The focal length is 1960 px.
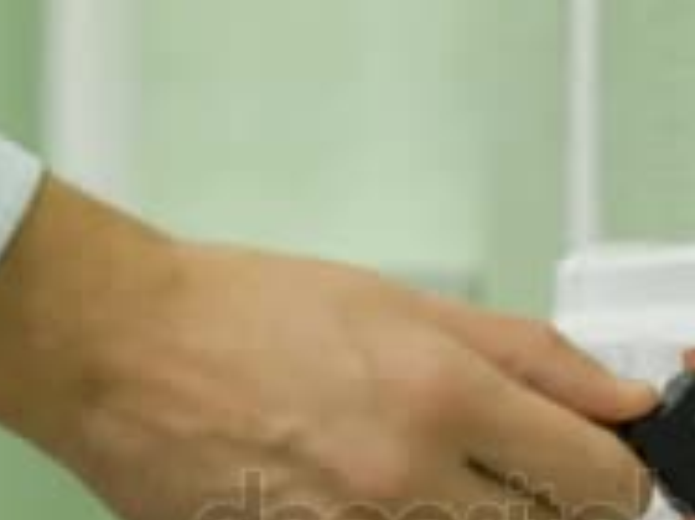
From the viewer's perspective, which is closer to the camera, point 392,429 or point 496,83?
point 392,429

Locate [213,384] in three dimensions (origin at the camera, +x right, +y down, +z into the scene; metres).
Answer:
(-0.03, 0.03, 0.49)

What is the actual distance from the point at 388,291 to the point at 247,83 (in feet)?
1.78

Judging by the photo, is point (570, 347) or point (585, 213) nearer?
point (570, 347)

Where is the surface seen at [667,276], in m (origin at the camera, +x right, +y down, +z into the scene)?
(0.09, 0.00, 0.54)

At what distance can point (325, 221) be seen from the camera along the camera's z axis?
0.92 meters

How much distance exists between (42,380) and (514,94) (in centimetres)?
29

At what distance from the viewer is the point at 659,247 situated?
1.95ft

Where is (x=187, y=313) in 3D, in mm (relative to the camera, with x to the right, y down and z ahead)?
(-39, 13, 494)

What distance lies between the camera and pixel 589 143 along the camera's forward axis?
0.68 meters

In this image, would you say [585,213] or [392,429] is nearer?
[392,429]

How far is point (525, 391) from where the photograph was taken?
1.55ft

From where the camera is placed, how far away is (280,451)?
0.48 meters

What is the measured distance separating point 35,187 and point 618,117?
0.24 metres

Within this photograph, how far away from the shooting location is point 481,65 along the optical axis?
2.53 feet

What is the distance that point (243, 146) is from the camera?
1.02 m

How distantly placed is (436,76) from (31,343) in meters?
0.35

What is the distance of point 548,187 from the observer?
723 mm

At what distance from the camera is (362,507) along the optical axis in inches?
18.8

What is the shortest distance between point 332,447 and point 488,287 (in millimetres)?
304

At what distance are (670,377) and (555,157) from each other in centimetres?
21
